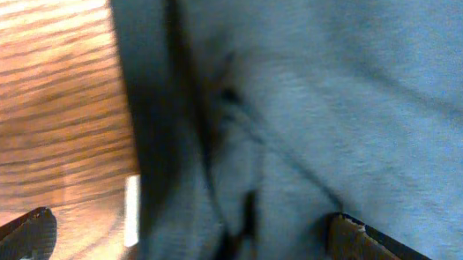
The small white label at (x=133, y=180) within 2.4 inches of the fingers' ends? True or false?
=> True
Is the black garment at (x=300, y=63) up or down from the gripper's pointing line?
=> Up
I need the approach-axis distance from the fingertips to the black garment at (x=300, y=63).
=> 3.2 centimeters
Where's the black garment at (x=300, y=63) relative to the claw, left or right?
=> Right
